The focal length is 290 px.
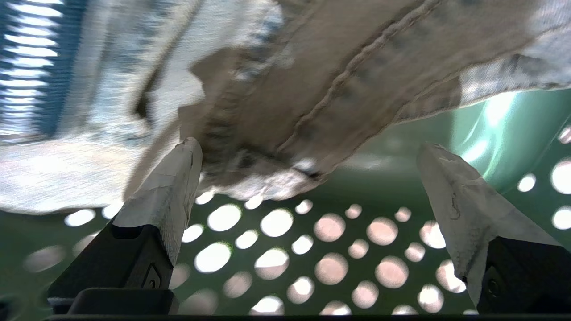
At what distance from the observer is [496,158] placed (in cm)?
18.0

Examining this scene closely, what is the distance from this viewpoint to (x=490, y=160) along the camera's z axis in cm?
18.2

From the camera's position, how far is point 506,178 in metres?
0.18

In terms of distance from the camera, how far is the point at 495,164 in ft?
0.59

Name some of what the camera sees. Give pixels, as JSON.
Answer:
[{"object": "clothes", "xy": [312, 80]}]
